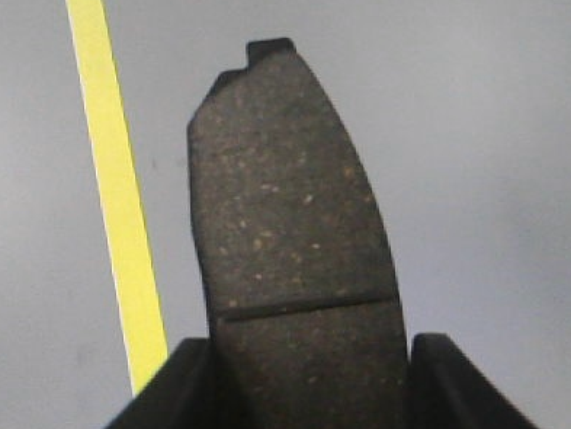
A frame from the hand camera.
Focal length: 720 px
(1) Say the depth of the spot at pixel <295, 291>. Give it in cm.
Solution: ~12.2cm
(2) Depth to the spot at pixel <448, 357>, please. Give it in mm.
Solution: ~105mm
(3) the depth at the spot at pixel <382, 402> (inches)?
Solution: ~4.6in
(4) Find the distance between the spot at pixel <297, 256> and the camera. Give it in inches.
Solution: ~4.8in
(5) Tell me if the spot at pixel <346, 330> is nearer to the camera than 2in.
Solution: no
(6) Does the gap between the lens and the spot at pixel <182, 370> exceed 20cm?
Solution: no
